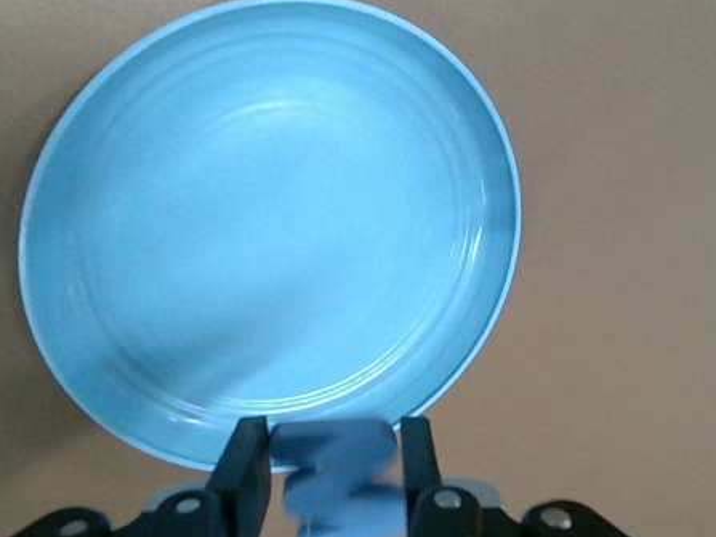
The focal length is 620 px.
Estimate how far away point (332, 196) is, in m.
0.262
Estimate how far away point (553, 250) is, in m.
0.319
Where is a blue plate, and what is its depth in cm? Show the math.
Position in the image: (269, 230)
Opposite edges: (21, 284), (514, 162)
Span in the image = √((514 - 21)² + (284 - 162)²) = 508 px
Real span ≈ 19.3 cm
Distance = focal length · real span / span in the image = 620 · 19.3 / 508 = 23.6 cm
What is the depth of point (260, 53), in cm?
23.2
